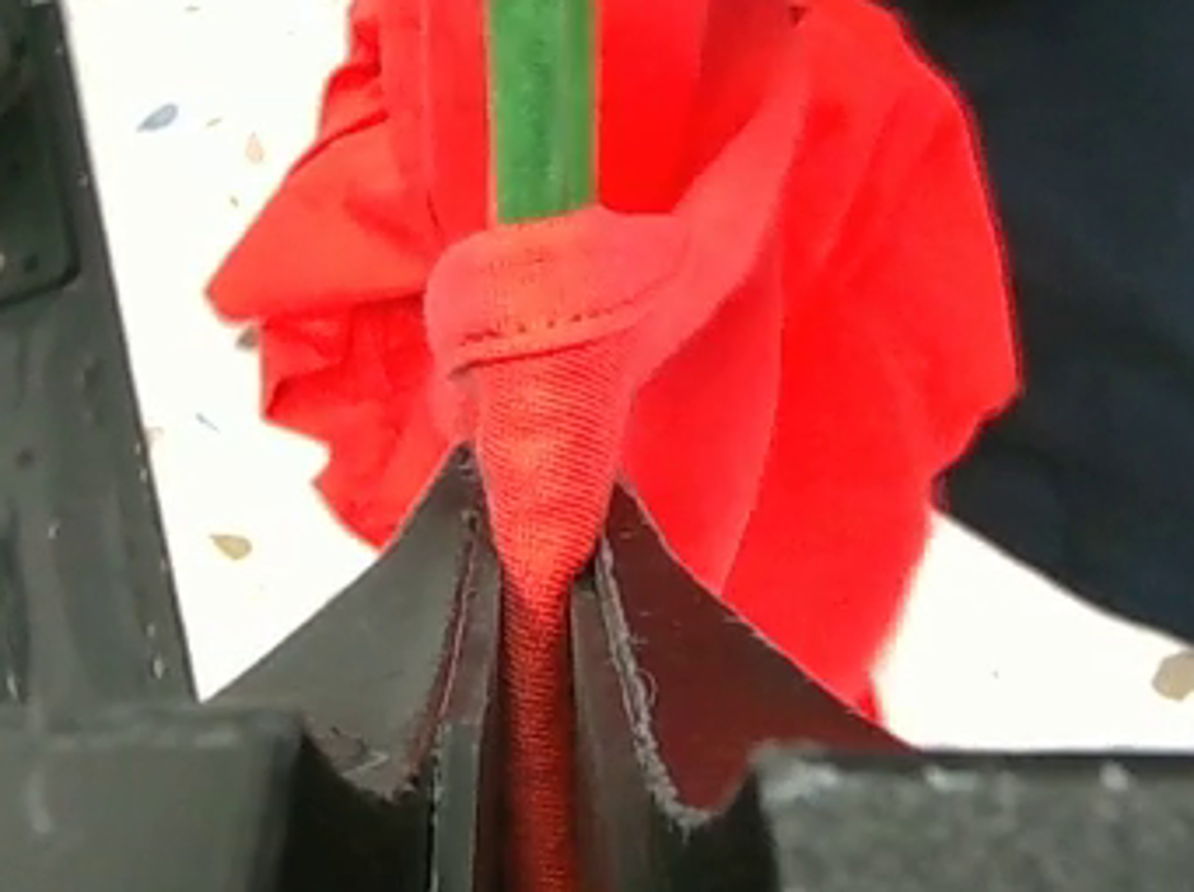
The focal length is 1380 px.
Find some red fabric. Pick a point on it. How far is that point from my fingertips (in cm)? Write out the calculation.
Where the fingertips would meet: pixel (540, 474), depth ≈ 14.9 cm
Red fabric: pixel (856, 372), depth ≈ 41.2 cm
Ahead = object depth - fingertip depth = 41.2 - 14.9 = 26.3 cm
Right of the fingertips ≈ 9.2 cm
Down from the fingertips ≈ 0.1 cm
Straight-line distance = √(ahead² + right² + down²) = √(26.3² + 9.2² + 0.1²) = 27.9 cm
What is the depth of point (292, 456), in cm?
49.7
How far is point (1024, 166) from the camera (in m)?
0.45
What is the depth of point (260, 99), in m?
0.55
